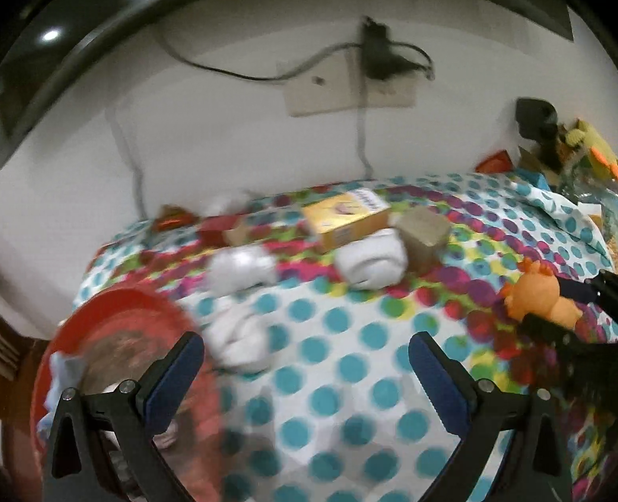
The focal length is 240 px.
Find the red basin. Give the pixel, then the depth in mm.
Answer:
(121, 303), 236 mm

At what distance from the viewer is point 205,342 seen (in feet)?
0.57

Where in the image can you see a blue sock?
(63, 371)

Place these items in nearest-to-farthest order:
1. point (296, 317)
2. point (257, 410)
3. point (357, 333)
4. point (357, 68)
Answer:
point (257, 410)
point (357, 333)
point (296, 317)
point (357, 68)

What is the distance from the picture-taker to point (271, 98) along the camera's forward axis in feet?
0.87

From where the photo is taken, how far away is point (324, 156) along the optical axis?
0.33 m

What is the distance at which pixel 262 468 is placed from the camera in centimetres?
12.0

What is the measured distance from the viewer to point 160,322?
0.23 m

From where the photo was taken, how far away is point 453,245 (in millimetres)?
239

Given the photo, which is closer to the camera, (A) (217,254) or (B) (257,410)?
(B) (257,410)

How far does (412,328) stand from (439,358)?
0.11m

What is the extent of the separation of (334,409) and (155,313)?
0.22 meters

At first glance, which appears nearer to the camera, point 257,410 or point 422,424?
point 422,424

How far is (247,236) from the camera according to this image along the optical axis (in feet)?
0.99

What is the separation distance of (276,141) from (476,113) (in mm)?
313

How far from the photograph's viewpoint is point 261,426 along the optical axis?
0.14 metres

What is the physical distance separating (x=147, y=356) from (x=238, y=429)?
0.13 metres

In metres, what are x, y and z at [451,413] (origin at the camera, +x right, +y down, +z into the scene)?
(0.049, 0.054, 0.058)

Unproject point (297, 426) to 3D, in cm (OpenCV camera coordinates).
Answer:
(-0.8, 12.5, 14.3)
